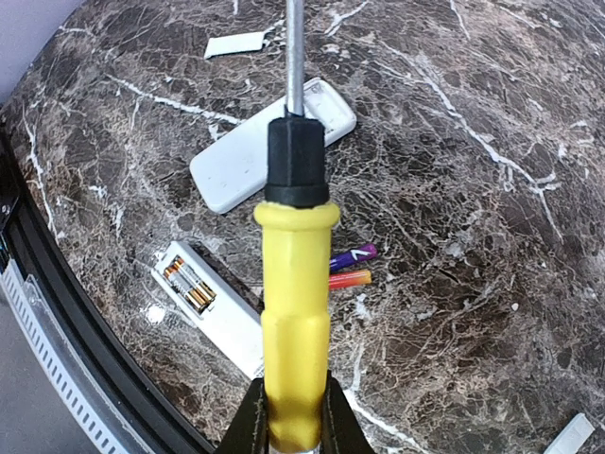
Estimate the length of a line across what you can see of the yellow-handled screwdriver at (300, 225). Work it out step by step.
Actual span ≈ 1.6 cm
Edges: (263, 228), (333, 224)
Apparent span = sqrt((333 - 263)^2 + (228 - 224)^2) = 70 px
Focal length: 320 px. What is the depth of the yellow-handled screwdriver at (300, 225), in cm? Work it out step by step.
Depth = focal length * actual span / apparent span = 320 * 1.6 / 70 = 7.3 cm
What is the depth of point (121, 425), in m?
0.240
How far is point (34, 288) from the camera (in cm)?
28.6
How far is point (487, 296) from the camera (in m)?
0.202
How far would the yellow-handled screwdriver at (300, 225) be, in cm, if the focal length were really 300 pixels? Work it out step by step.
Depth = focal length * actual span / apparent span = 300 * 1.6 / 70 = 6.9 cm
